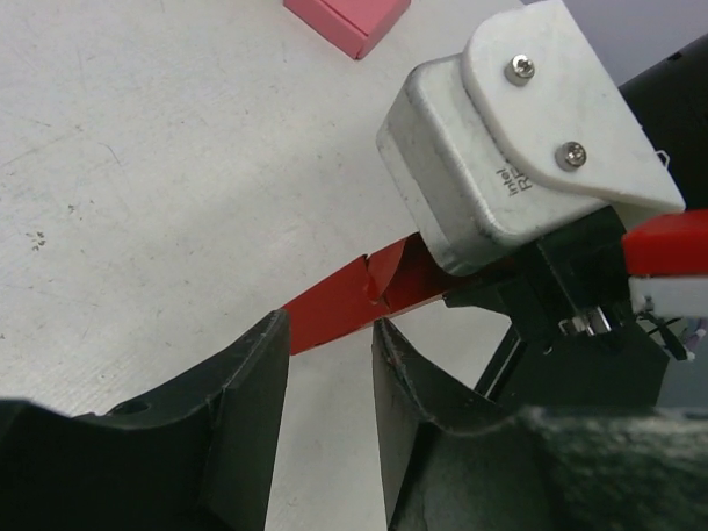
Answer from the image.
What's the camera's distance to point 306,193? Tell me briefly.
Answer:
About 34.0 cm.
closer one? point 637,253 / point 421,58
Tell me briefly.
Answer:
Point 637,253, I think.
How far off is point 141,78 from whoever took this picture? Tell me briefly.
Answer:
Estimated at 31.7 cm.
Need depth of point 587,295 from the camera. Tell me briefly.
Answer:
8.8 cm or so.
